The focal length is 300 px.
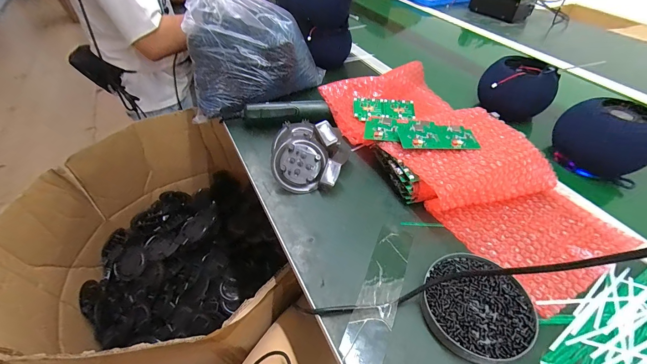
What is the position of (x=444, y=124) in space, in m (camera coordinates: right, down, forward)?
(0.197, -0.093, 0.479)

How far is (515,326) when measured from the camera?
30.5 centimetres

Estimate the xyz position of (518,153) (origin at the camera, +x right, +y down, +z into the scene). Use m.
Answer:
(0.283, -0.042, 0.428)

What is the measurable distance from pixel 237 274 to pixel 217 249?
10.0cm

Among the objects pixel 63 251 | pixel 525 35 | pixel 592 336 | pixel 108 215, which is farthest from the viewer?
pixel 525 35

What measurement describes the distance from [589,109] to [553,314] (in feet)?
1.167

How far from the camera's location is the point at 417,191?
0.418m

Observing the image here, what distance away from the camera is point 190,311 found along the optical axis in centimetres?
81.8

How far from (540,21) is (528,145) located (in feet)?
2.943

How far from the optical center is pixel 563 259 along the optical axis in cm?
37.4

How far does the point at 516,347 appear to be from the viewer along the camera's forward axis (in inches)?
11.46

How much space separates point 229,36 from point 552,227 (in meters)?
0.621

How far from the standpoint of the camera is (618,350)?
300 millimetres

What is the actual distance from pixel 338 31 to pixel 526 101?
1.415 ft

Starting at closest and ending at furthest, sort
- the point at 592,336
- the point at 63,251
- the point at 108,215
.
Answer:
the point at 592,336 → the point at 63,251 → the point at 108,215

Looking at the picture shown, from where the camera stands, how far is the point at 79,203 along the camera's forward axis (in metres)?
0.734

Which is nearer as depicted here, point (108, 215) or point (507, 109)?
point (507, 109)

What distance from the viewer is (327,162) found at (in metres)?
0.456

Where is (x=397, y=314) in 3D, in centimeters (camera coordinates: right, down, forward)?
(8.2, 14.6, 32.6)

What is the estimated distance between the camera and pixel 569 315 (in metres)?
0.326

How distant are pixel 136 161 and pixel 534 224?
0.944m

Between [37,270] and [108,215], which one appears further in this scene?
[108,215]

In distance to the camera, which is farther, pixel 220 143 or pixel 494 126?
pixel 220 143
